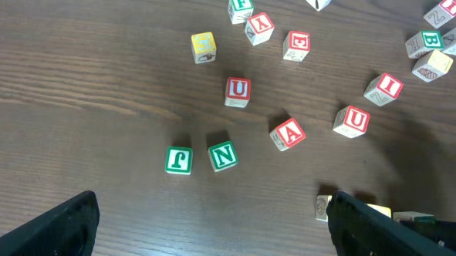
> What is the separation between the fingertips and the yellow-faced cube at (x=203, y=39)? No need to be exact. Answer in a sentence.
Measured from the fingertips, the yellow-faced cube at (x=203, y=39) is 29 centimetres away.
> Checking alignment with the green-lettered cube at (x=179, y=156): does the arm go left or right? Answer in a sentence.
The green-lettered cube at (x=179, y=156) is positioned to the gripper's left.
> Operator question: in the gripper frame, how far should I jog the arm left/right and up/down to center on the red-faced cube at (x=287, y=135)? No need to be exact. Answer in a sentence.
The alignment correction needed for the red-faced cube at (x=287, y=135) in gripper coordinates is 10 centimetres right and 9 centimetres down.
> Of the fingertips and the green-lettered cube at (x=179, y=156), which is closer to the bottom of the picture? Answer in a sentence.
The fingertips are nearer the bottom of the picture than the green-lettered cube at (x=179, y=156).
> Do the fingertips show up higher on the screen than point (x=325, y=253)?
Yes.
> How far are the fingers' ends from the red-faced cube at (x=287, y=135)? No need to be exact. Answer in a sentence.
Distance from the claw tips to the red-faced cube at (x=287, y=135) is estimated at 24 centimetres.
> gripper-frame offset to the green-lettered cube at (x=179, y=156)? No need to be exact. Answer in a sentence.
The TCP reaches the green-lettered cube at (x=179, y=156) after a tool-frame translation of 4 centimetres left, 10 centimetres down and 18 centimetres forward.
